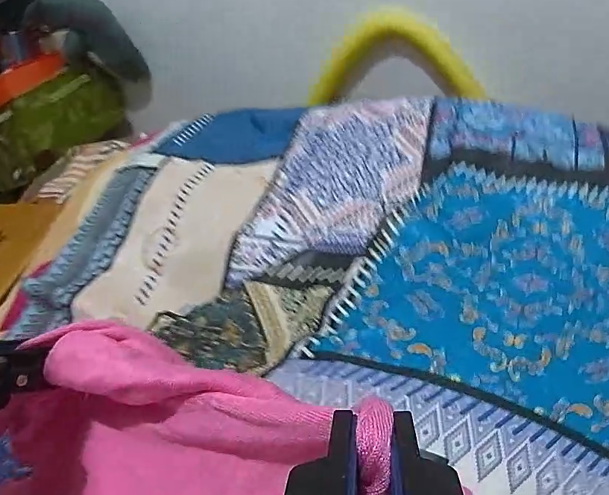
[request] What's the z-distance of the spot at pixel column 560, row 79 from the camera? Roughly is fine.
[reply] 1.05 metres
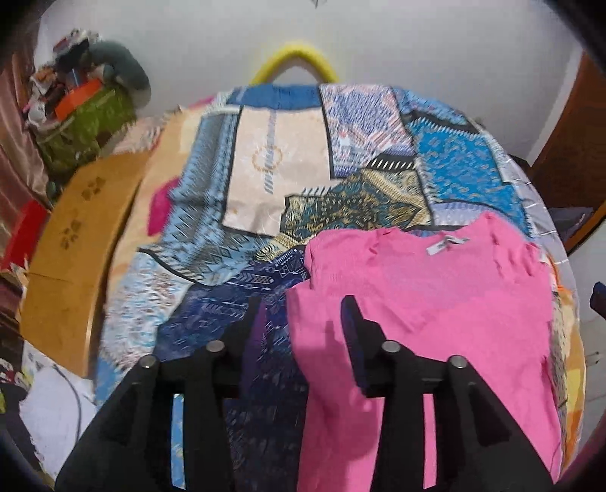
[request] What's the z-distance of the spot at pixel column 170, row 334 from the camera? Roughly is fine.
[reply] 0.20 metres
